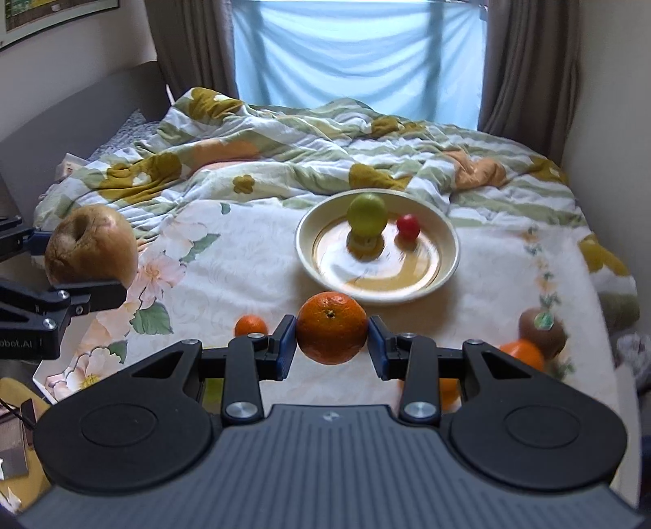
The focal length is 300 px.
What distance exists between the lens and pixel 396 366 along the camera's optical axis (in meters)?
0.095

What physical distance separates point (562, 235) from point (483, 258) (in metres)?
0.164

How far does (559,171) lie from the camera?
2.874 ft

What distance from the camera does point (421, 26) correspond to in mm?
1068

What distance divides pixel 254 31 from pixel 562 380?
1.739m

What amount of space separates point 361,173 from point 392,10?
965 millimetres

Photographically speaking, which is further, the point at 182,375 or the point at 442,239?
the point at 442,239

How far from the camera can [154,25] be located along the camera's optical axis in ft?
3.503

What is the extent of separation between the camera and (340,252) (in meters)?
0.365

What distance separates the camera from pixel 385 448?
0.150 feet

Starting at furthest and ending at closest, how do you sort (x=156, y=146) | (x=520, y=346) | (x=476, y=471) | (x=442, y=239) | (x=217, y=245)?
(x=156, y=146)
(x=217, y=245)
(x=442, y=239)
(x=520, y=346)
(x=476, y=471)

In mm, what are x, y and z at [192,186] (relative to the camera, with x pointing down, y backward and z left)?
(-187, -818, 401)

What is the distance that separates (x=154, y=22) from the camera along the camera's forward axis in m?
1.055

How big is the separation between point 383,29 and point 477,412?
1.528 meters

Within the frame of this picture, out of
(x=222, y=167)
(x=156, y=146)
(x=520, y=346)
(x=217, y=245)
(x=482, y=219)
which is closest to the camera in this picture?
(x=520, y=346)

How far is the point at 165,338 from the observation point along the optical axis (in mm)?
285

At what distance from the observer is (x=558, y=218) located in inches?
26.29

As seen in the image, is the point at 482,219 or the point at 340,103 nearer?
the point at 482,219

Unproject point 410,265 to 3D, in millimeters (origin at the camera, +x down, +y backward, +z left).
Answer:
(17, -345, -95)

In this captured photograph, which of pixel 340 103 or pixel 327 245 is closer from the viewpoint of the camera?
pixel 327 245

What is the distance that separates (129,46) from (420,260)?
1701 millimetres

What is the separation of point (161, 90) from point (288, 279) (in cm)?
157.8

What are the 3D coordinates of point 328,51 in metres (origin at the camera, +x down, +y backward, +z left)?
(-0.971, -1.259, -0.001)
